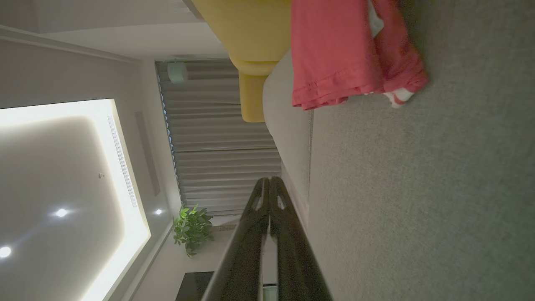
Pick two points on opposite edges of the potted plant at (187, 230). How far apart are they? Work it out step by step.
True size ≈ 69.0 cm
Edge pixels: (174, 241), (207, 215)
Size in pixels = √((207 − 174)² + (241 − 215)²) = 42 px
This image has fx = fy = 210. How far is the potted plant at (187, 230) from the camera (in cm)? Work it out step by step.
Depth = focal length × true size ÷ size in pixels = 210 × 69.0 ÷ 42 = 345.0 cm
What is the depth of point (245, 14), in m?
0.538
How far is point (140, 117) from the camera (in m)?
3.367
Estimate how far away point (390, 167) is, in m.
0.167
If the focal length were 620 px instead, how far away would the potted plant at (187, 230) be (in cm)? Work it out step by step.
Depth = focal length × true size ÷ size in pixels = 620 × 69.0 ÷ 42 = 1018.6 cm
